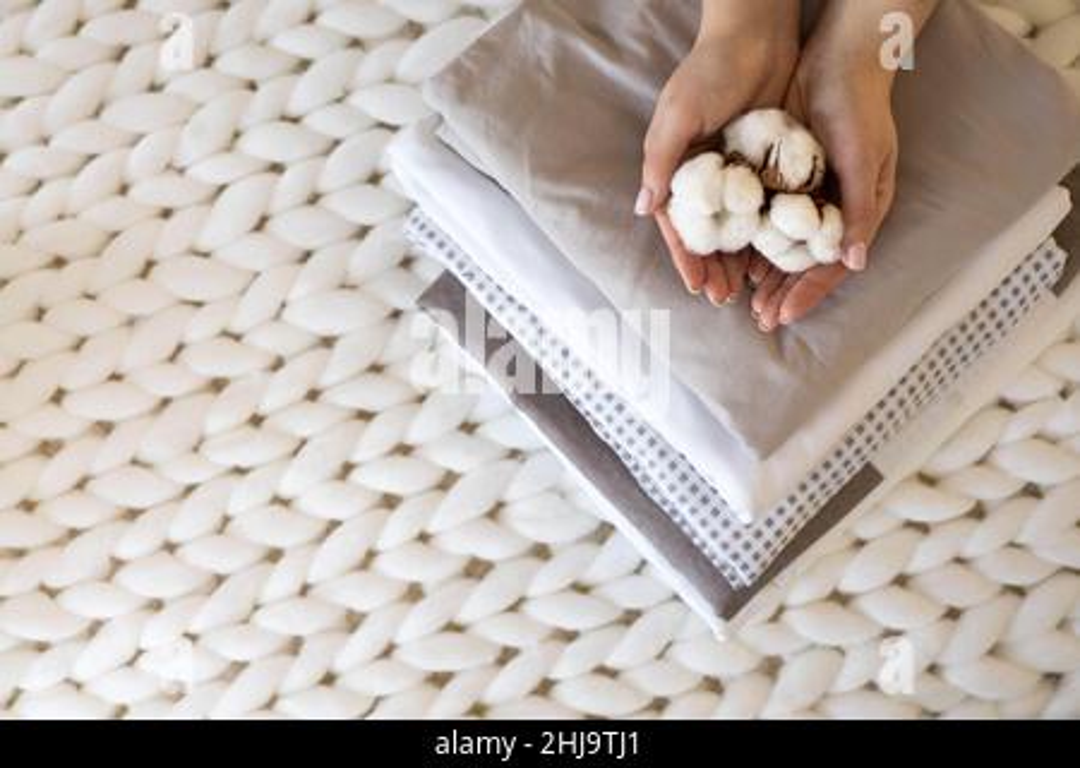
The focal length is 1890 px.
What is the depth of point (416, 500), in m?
1.322
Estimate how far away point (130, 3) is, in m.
1.392
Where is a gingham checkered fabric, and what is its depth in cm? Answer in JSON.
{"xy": [680, 471], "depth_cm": 125.3}
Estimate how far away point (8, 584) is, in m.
1.311
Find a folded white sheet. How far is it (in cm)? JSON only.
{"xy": [666, 390], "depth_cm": 121.4}
